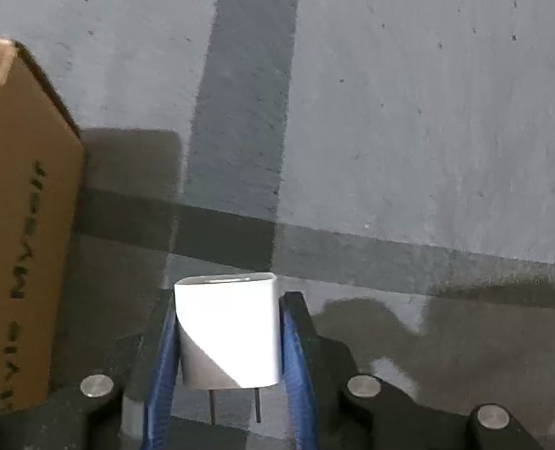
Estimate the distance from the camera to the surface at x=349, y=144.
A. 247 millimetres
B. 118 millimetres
A
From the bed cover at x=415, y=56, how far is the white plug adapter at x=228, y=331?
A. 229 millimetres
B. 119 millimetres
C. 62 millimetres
A
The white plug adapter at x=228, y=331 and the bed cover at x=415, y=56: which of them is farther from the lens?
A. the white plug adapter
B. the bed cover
B
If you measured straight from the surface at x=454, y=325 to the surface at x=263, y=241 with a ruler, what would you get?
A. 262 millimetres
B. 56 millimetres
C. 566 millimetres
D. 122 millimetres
D
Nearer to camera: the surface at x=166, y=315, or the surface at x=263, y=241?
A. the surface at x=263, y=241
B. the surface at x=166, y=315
B
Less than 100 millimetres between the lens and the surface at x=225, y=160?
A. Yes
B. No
B
